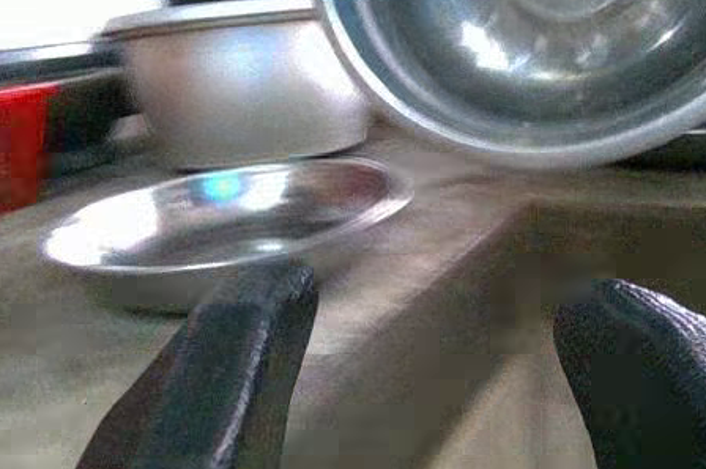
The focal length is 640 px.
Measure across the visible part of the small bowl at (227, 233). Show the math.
Real size ≈ 13.4 cm
Edges: (72, 270), (411, 191)
Apparent size = sqrt((411 - 72)^2 + (270 - 191)^2) = 348 px
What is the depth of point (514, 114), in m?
0.223
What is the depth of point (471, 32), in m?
0.233
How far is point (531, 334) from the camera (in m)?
0.387
